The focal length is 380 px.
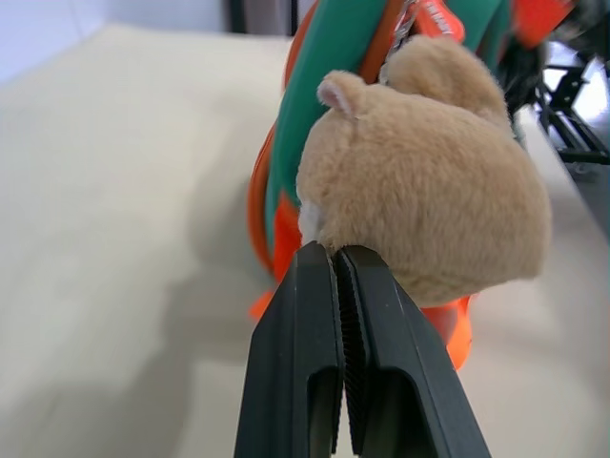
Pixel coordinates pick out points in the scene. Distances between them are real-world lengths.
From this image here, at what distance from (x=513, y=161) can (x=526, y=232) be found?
0.019m

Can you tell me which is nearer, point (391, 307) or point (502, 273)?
point (391, 307)

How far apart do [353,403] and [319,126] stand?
2.87 inches

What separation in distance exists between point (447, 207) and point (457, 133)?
2.1 centimetres

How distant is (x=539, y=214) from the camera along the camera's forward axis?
0.099 metres

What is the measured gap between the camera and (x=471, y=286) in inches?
4.16

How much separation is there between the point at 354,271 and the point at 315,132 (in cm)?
4.8

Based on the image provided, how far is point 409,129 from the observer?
0.098 m

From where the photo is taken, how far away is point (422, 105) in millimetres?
103

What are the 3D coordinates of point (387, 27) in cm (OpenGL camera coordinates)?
(3.4, 8.3, -15.2)

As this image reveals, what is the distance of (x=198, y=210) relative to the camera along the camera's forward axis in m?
0.343

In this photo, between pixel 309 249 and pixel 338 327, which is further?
pixel 309 249

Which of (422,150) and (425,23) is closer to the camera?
(422,150)

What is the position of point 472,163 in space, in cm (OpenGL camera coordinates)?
(4.3, 1.7, -9.7)

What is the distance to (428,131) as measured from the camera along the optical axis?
3.87 inches

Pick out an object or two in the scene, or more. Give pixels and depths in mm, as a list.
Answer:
- toy [428, 195]: 95 mm

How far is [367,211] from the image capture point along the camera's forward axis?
0.094m

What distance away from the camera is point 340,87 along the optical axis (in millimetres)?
101
